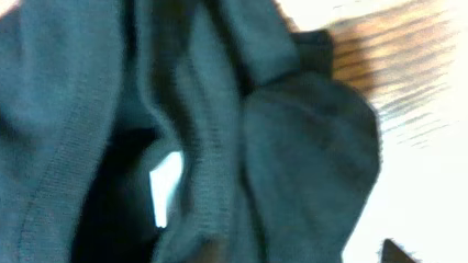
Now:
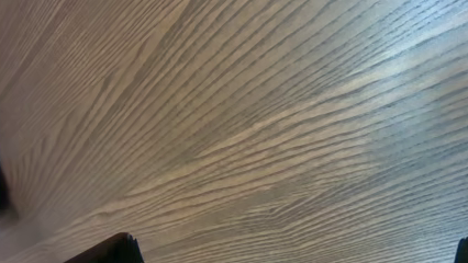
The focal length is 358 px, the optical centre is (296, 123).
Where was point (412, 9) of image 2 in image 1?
out of view
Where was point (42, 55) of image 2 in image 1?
out of view
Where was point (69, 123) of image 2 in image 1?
out of view
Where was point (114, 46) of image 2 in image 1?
out of view
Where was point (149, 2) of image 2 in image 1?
out of view
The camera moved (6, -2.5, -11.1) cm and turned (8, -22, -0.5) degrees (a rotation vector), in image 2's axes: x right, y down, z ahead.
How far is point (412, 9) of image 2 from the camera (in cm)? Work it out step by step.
Same point in image 1: out of view, so can't triangulate
Estimated depth ≈ 21.8 cm
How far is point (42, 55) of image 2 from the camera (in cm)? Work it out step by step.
Same point in image 1: out of view, so can't triangulate
Estimated depth ≈ 42.5 cm
